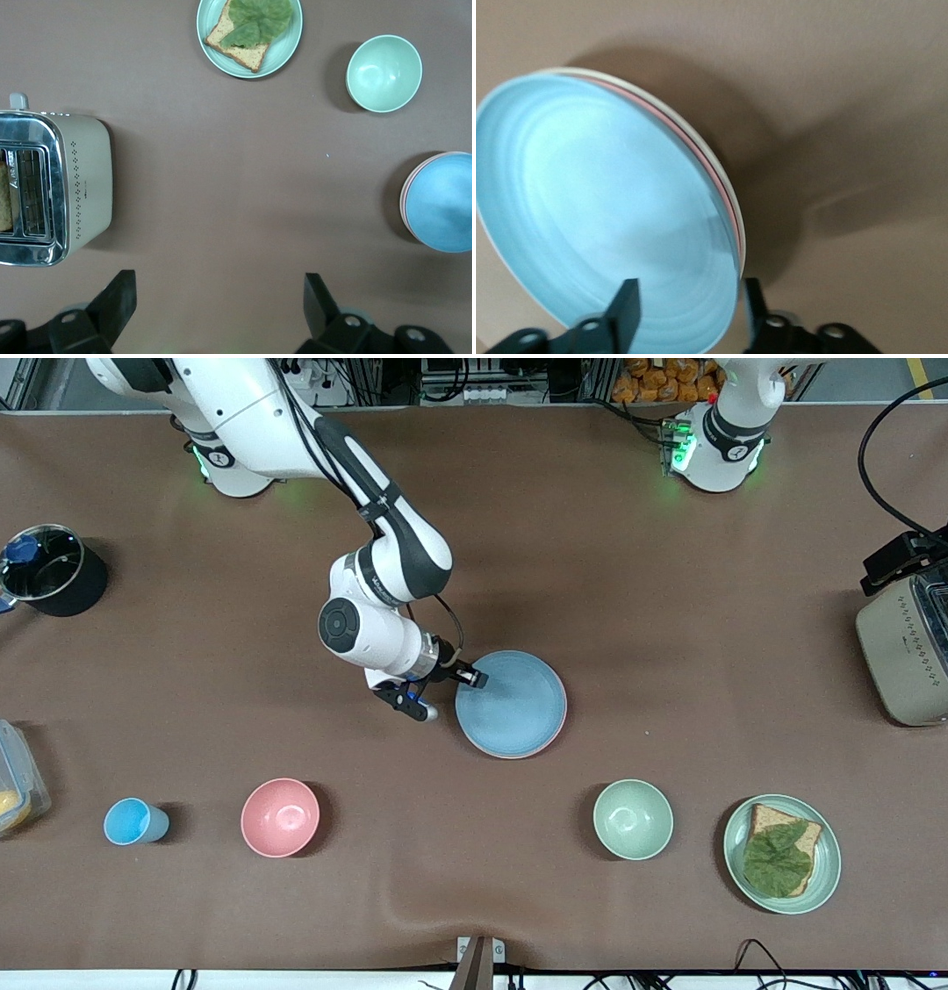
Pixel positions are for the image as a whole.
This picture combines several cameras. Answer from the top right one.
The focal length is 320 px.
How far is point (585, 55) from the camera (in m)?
0.189
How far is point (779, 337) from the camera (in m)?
0.105
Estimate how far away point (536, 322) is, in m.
0.351
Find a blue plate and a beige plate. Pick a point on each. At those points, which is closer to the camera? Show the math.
Blue plate: pixel (595, 216), depth ≈ 22.2 cm
Beige plate: pixel (675, 118), depth ≈ 16.0 cm
Depths: 16.0 < 22.2
Answer: beige plate
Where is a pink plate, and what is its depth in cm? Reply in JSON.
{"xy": [718, 183], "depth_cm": 16.2}
